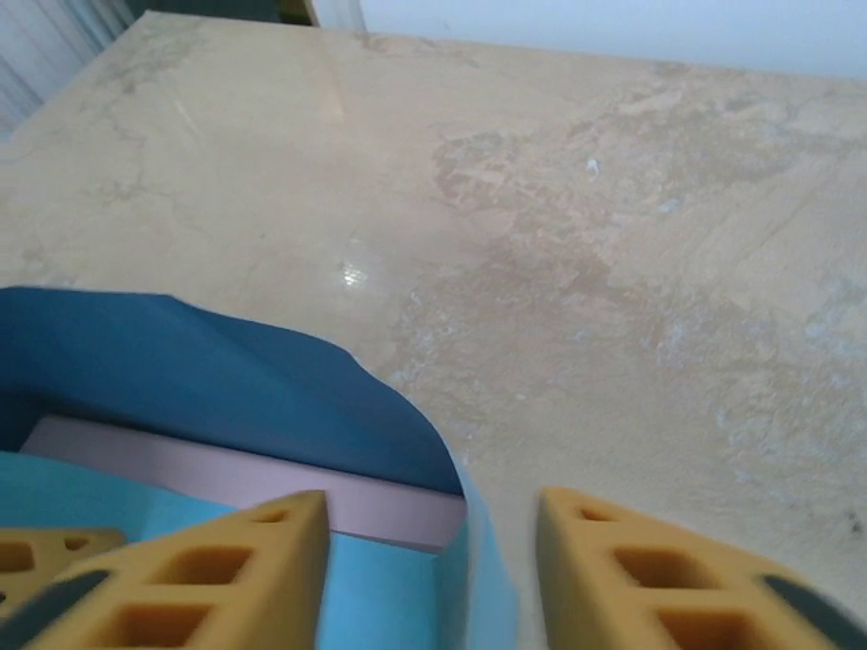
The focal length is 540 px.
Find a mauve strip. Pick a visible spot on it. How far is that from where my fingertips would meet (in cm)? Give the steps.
Where the fingertips would meet: pixel (434, 514), depth ≈ 9.4 cm
Mauve strip: pixel (245, 474), depth ≈ 15.1 cm
Ahead = object depth - fingertip depth = 15.1 - 9.4 = 5.7 cm
Right of the fingertips ≈ -5.3 cm
Down from the fingertips ≈ 1.0 cm
Total distance = √(ahead² + right² + down²) = √(5.7² + (-5.3)² + 1.0²) = 7.8 cm
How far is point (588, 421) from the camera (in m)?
0.290
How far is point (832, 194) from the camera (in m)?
0.339
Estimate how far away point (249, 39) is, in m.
0.564
